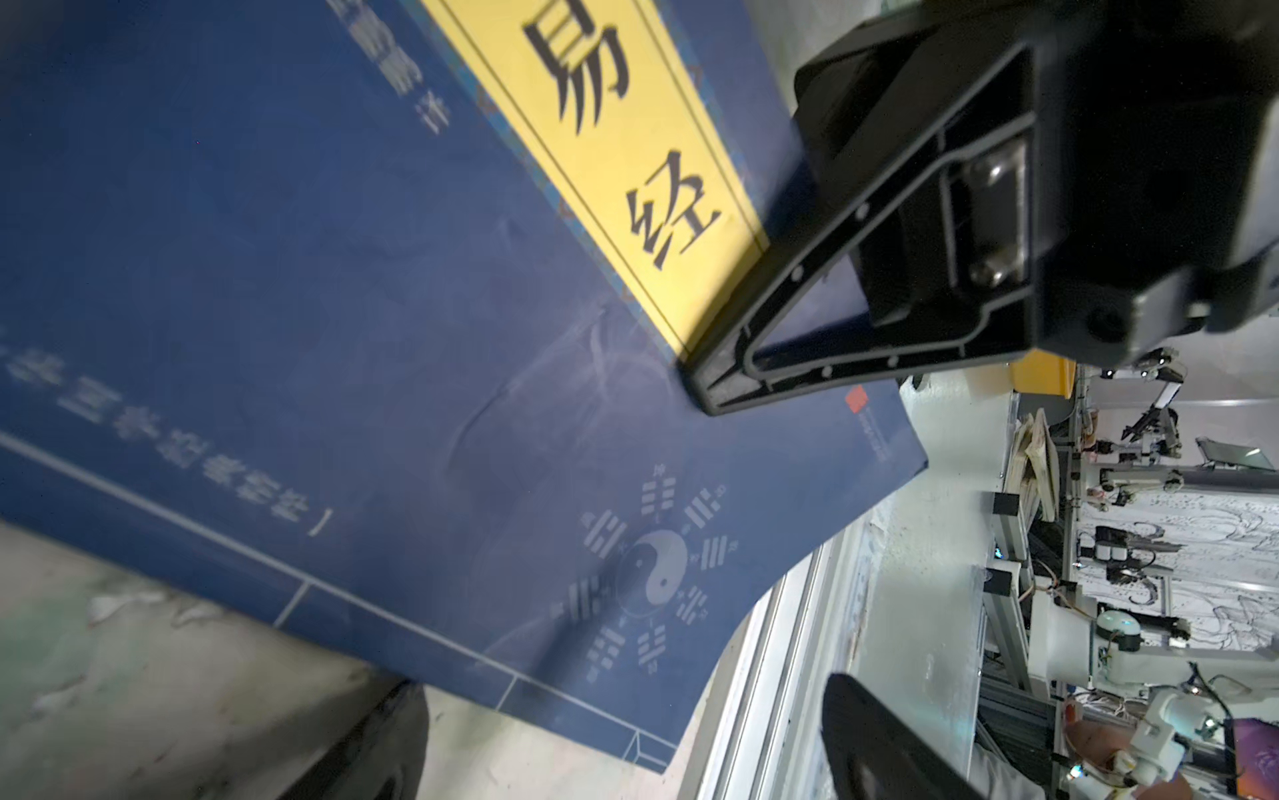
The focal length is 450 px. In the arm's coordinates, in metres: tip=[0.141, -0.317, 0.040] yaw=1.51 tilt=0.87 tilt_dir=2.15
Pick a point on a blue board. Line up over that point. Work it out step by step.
Blue board: at (344, 401)
Spot straight below the gripper: (560, 664)
Error right in the image ~ -0.047 m
Error up in the image ~ 0.056 m
Image right, in the arm's axes = (cos(yaw), sin(yaw)) = (cos(1.51), sin(1.51)) = (0.061, 0.998)
Image up, in the arm's axes = (-sin(yaw), cos(yaw)) = (-0.998, 0.061)
Move = error right * image right + error up * image up = -0.047 * (0.061, 0.998) + 0.056 * (-0.998, 0.061) = (-0.059, -0.043) m
Goal = tip + move = (0.141, -0.317) + (-0.059, -0.043) = (0.082, -0.360) m
Length of the move = sqrt((-0.059)**2 + (-0.043)**2) = 0.073 m
Lined up already (within 0.02 m)? 0.073 >= 0.02, so no
